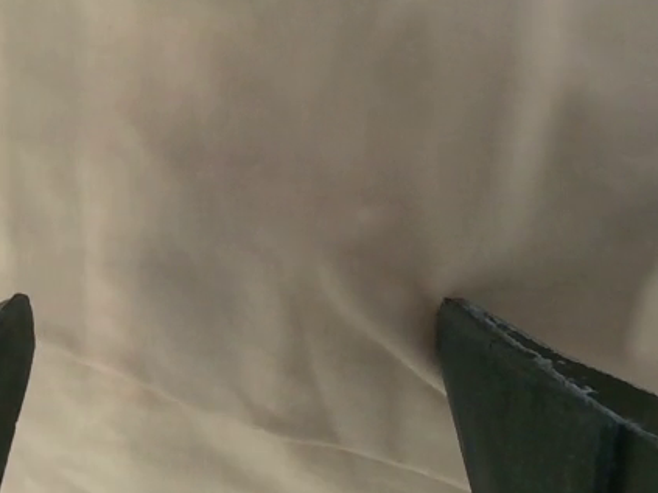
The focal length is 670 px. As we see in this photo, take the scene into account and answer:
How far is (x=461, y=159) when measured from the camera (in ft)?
0.48

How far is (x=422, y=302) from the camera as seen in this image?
0.16 metres

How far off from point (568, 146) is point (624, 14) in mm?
27

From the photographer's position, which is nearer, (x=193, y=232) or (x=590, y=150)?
(x=590, y=150)

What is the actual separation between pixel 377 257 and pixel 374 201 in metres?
0.01

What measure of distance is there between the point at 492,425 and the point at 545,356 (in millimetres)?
18

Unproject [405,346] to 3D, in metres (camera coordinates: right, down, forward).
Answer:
(0.017, 0.023, 0.161)

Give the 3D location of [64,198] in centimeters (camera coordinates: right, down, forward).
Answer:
(-7.0, -1.3, 17.1)

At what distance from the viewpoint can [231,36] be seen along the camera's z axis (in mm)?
153

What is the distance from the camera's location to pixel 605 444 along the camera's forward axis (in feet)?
0.28

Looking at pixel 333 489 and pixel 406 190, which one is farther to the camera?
pixel 333 489

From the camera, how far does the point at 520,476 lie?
0.361 feet

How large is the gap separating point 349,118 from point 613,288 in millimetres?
66

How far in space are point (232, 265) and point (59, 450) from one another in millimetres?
85

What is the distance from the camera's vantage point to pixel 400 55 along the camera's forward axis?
145 millimetres

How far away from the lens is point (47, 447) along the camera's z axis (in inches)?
7.74

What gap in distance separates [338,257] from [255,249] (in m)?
0.02

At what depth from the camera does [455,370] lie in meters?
0.14

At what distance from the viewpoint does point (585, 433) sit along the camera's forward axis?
0.297ft

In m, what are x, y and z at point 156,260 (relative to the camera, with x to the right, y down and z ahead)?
(-0.045, 0.004, 0.172)
